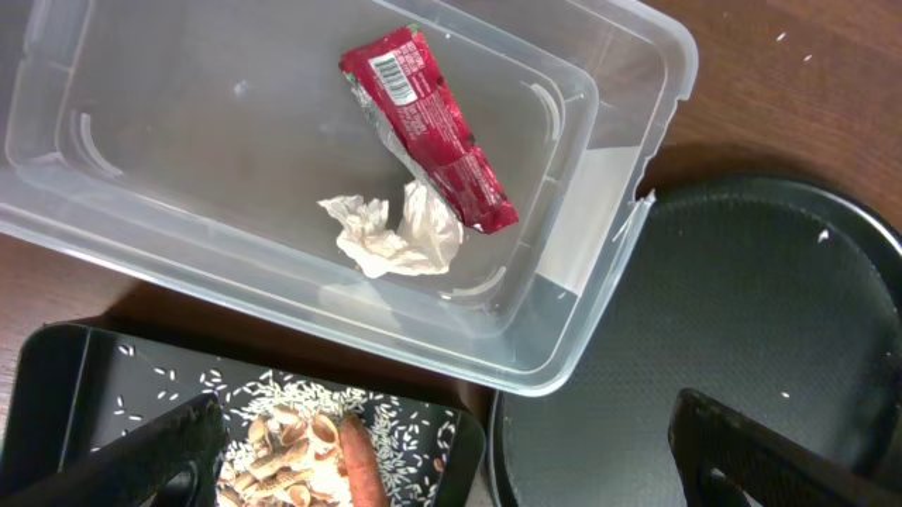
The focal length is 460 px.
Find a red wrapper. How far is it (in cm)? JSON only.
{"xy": [392, 72], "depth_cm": 27.0}
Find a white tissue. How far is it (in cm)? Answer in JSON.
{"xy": [412, 252], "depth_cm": 27.3}
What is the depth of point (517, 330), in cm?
28.5
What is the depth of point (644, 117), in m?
0.222
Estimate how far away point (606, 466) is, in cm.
34.9
